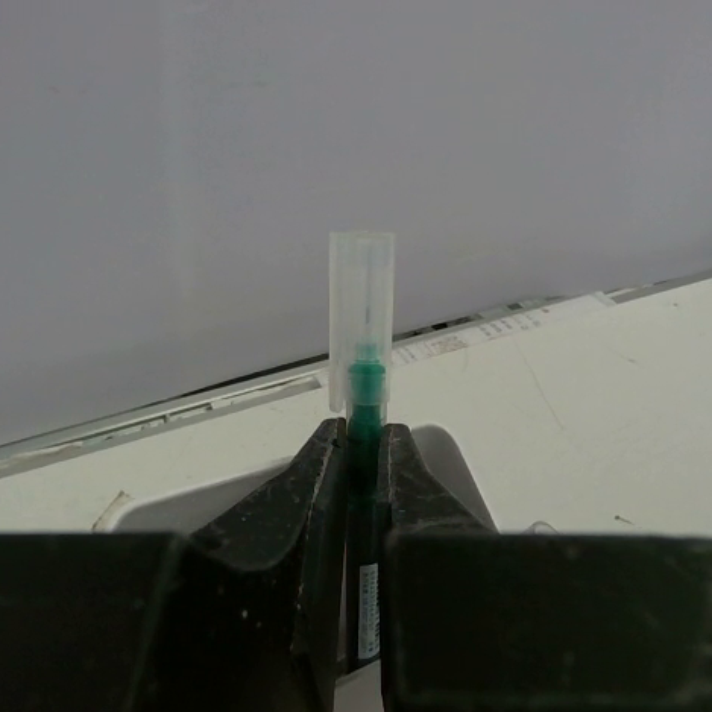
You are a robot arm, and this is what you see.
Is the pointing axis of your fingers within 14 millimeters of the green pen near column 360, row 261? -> no
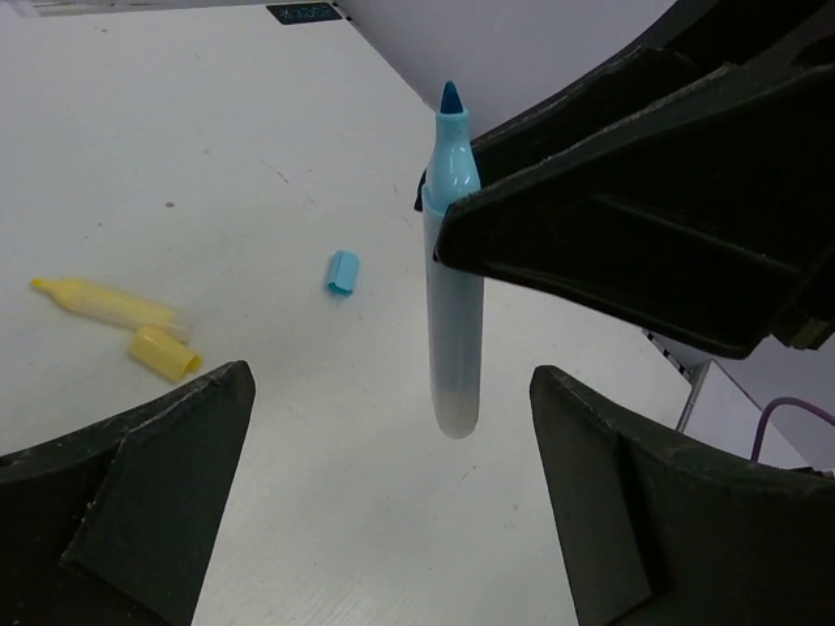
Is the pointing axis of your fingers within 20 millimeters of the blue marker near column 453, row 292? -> no
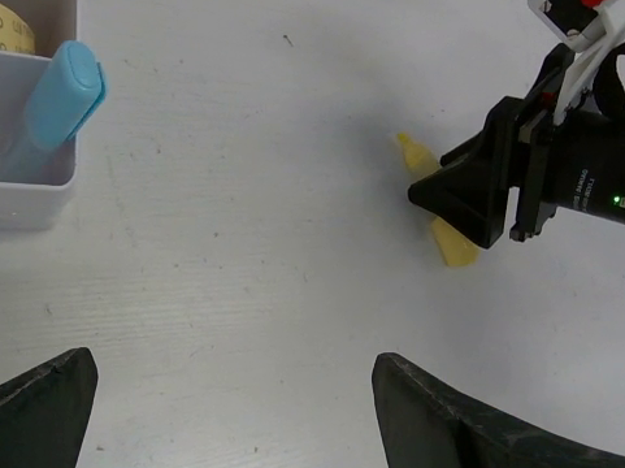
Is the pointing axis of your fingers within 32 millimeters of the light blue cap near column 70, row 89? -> no
